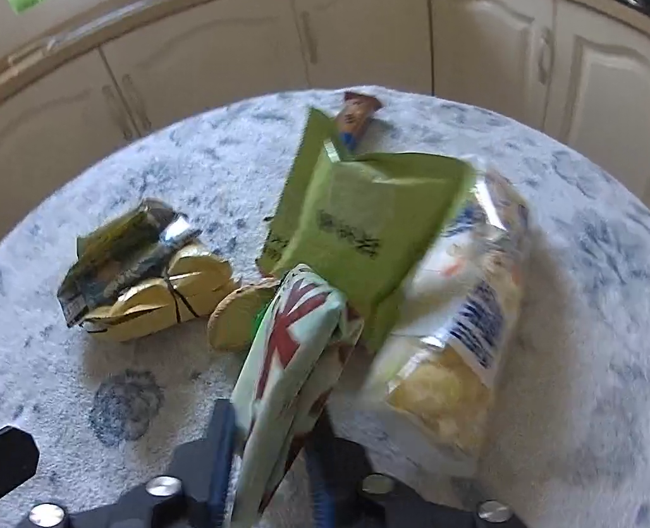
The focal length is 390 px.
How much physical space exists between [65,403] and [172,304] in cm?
7.4

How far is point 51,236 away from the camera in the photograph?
0.235 meters

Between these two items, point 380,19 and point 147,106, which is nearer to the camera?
point 147,106

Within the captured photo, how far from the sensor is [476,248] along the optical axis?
0.404ft

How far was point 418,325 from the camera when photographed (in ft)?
0.359

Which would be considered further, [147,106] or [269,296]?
[147,106]

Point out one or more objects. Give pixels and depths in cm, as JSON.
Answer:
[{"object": "crumpled yellow wrapper", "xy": [160, 299], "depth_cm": 15.6}, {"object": "round gold-coloured wrapper", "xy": [236, 314], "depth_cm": 14.9}, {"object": "green pouch", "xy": [362, 229], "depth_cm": 13.1}, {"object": "crushed dark-green foil packet", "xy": [122, 255], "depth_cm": 17.7}]

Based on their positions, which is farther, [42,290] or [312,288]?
[42,290]

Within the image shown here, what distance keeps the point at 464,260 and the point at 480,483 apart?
7.6cm

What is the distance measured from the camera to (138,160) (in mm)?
287

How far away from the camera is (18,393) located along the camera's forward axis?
0.489ft

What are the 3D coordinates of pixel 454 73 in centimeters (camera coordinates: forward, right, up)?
(99.4, 39.0, 55.3)

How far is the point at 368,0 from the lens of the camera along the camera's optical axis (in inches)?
32.43

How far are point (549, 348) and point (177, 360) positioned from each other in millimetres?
160

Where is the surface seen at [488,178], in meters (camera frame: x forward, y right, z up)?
(0.149, 0.068, 0.036)

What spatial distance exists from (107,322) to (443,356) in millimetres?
138

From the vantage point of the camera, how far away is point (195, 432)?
0.134 meters

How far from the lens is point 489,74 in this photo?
88.3cm
